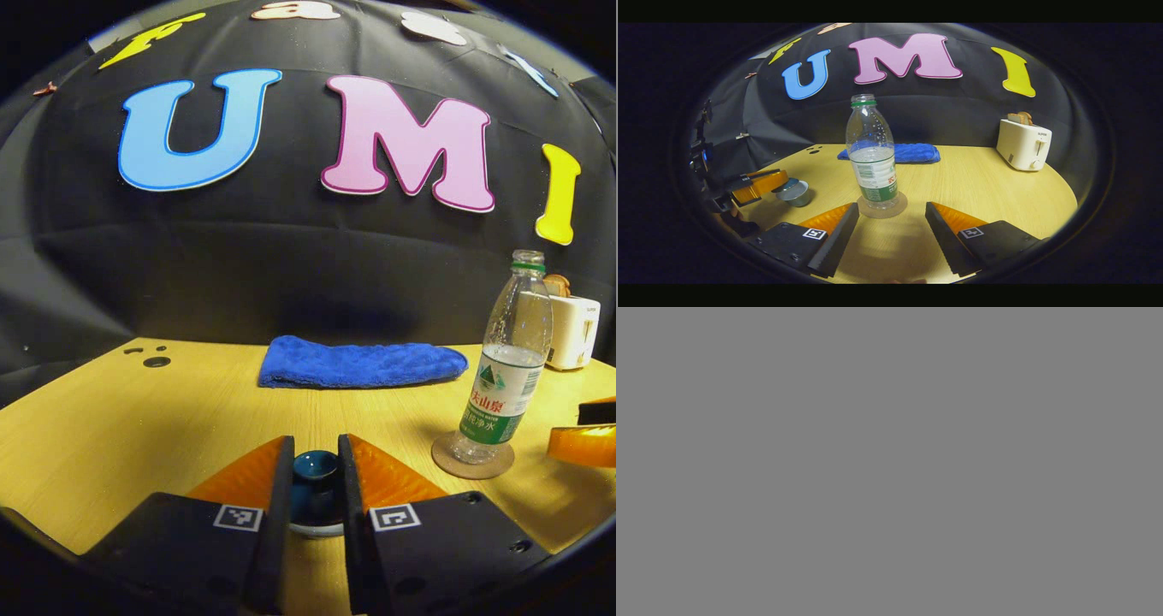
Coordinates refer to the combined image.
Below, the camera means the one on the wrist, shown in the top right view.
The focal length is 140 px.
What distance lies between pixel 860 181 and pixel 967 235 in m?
0.16

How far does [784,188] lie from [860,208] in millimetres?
151

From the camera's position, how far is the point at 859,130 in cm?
15.8

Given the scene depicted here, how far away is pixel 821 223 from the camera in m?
0.10

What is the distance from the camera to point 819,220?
0.341 ft

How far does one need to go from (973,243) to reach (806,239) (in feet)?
0.34

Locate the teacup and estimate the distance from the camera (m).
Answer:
(797, 194), 0.221 m

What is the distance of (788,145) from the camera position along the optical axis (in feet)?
2.37

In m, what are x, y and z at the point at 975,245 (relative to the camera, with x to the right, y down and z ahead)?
(0.053, 0.053, 0.058)

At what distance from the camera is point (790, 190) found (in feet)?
0.70

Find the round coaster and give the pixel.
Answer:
(881,213)

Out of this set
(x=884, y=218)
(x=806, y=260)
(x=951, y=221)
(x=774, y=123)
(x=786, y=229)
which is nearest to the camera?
(x=806, y=260)

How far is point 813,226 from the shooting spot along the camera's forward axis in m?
0.09

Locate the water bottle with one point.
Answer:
(872, 158)

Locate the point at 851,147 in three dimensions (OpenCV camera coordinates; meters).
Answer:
(-0.045, -0.027, 0.170)

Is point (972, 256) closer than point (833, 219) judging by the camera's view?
Yes

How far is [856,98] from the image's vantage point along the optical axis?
0.15 meters

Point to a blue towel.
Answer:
(901, 152)

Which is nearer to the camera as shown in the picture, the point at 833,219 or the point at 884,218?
the point at 833,219

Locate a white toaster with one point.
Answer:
(1023, 143)

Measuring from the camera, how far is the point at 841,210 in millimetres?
130
